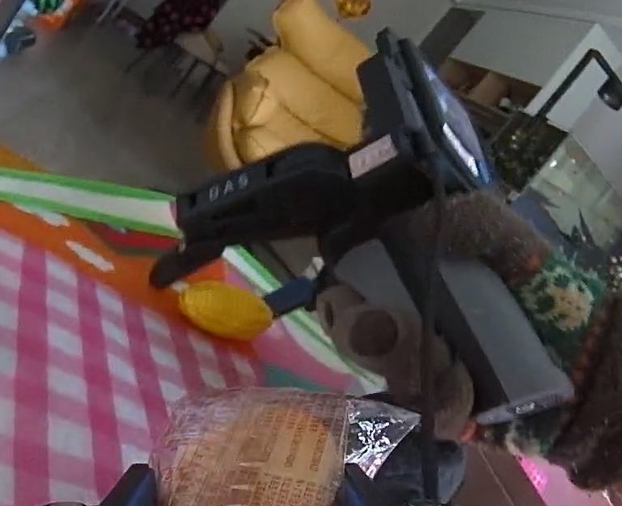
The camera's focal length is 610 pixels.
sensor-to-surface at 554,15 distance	4.17 m
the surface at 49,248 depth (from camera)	0.29 m
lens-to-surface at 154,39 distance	3.80 m
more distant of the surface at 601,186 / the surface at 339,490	the surface at 601,186
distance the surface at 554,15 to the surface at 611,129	1.15 m
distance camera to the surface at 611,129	3.63 m
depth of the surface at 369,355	0.25 m
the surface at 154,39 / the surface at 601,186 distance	2.87 m
